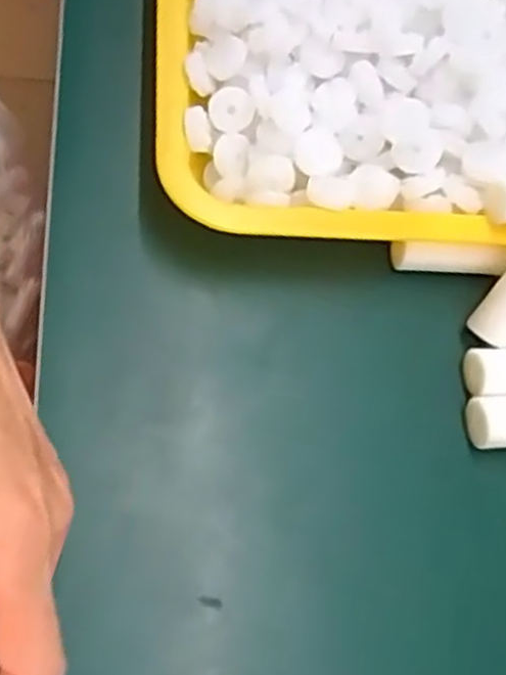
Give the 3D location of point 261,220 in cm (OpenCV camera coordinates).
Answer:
(0.2, -5.1, 33.9)

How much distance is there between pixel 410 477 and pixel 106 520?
0.128 m

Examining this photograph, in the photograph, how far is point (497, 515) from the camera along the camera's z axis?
34.7cm

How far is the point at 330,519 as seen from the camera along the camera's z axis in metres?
0.338

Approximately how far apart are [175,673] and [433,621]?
0.105 m

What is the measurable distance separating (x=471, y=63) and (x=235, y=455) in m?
0.200

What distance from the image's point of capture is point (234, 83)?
356mm

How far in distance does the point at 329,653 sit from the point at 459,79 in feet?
0.814

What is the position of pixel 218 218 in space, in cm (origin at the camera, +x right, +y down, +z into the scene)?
(-1.6, -5.2, 33.6)

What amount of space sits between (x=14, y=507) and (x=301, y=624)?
0.147 metres

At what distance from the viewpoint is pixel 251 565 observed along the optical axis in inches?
12.74

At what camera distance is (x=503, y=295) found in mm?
362

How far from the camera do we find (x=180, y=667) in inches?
11.65

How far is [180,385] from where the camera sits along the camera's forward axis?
13.23 inches

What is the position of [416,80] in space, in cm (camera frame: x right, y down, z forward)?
(7.2, -11.7, 36.1)

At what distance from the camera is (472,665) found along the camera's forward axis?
1.074 feet

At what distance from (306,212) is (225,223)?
0.036m

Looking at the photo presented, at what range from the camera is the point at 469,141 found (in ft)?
1.195
